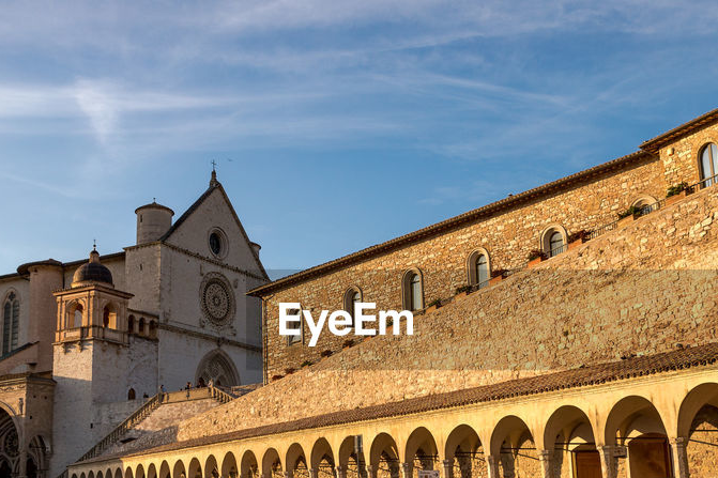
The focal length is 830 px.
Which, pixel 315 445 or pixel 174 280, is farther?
pixel 174 280

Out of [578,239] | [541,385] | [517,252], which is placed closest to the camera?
[541,385]

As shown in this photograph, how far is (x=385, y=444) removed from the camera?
25.7 metres

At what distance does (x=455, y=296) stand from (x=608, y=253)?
7.14 metres

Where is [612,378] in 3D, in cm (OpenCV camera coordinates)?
(544, 298, 1715)

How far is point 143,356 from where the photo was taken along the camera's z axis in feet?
171

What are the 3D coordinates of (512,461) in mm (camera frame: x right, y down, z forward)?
(4344, 6329, 22808)

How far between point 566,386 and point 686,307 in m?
3.63

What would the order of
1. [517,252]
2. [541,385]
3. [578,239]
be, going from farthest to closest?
[517,252] > [578,239] > [541,385]

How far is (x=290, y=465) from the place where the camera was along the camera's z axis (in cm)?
2957

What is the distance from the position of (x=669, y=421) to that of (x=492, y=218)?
15176mm

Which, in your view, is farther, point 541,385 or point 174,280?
point 174,280

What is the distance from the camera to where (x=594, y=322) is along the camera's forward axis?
21.3 metres

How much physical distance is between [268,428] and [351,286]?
8082 millimetres

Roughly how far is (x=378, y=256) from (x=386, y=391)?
837 centimetres

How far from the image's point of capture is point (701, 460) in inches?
710

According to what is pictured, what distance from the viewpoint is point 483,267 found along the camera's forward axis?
3051 cm

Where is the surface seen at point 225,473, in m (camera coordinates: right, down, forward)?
(-5.46, 9.65, 34.08)

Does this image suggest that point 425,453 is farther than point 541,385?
Yes

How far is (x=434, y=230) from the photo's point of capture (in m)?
32.4

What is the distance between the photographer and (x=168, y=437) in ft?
139

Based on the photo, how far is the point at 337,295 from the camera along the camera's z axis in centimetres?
3723

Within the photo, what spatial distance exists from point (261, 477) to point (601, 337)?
50.1 ft
